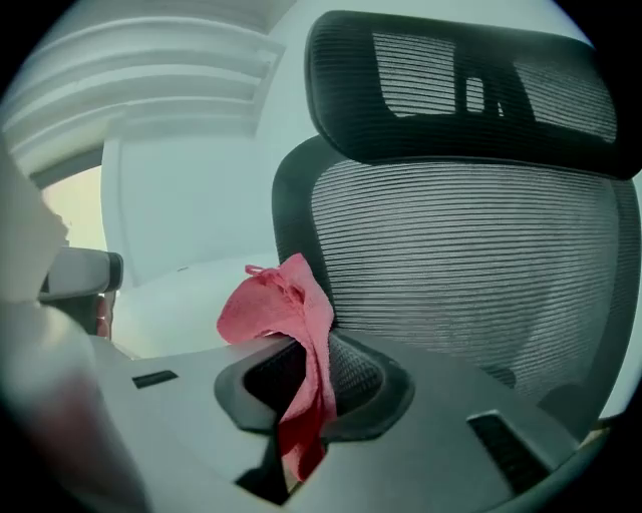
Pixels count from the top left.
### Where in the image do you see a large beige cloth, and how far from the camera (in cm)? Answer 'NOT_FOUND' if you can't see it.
NOT_FOUND

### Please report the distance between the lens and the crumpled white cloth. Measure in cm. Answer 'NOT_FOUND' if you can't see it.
NOT_FOUND

